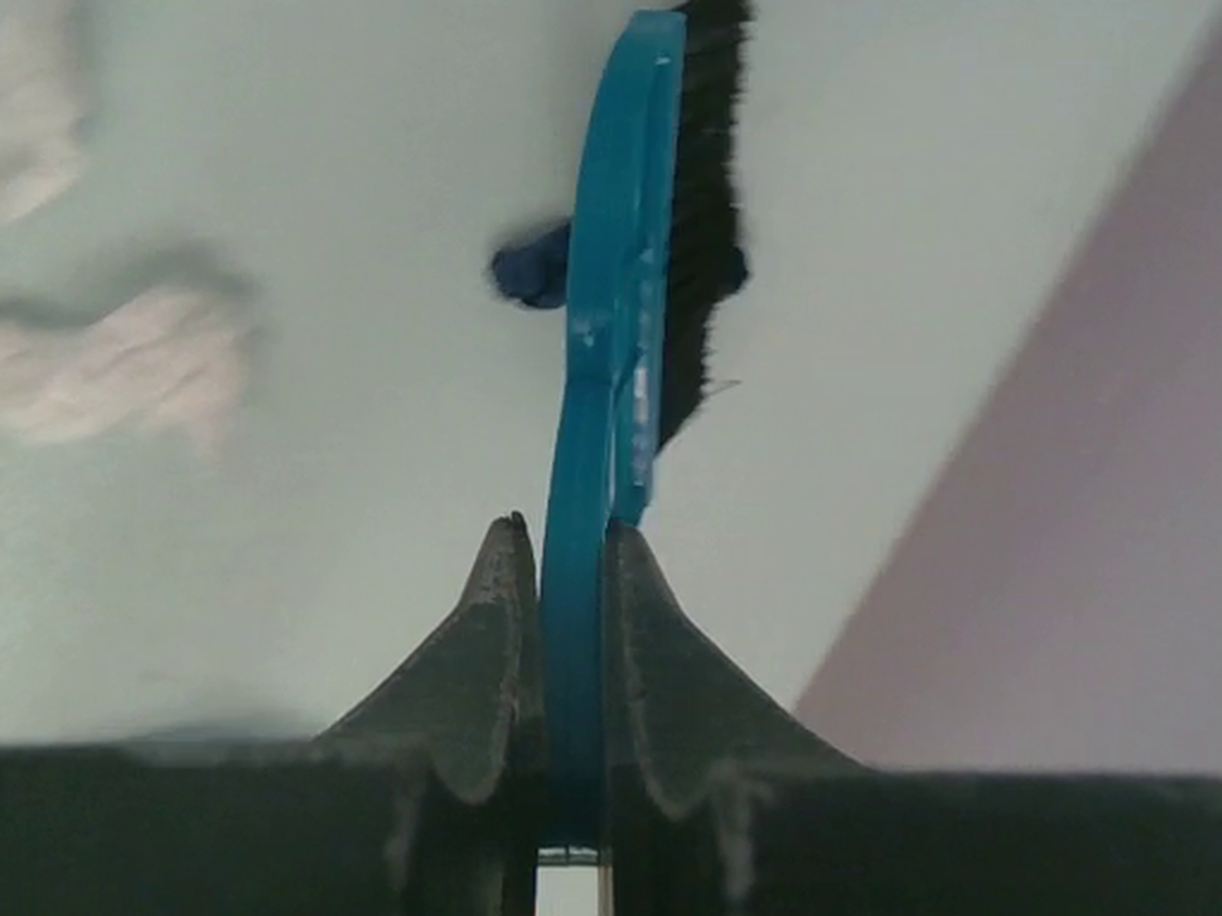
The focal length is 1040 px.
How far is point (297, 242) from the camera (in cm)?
20.2
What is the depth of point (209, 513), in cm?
23.5
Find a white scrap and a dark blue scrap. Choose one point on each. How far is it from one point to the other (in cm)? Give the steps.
White scrap: pixel (53, 381), depth ≈ 20.4 cm
Dark blue scrap: pixel (527, 273), depth ≈ 22.0 cm
Gap in the image plane ≈ 9.6 cm
Depth gap = 22.0 - 20.4 = 1.6 cm
Distance = sqrt(gap in the image plane^2 + depth gap^2) = sqrt(9.6^2 + 1.6^2) = 9.7 cm
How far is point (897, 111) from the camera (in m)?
0.227
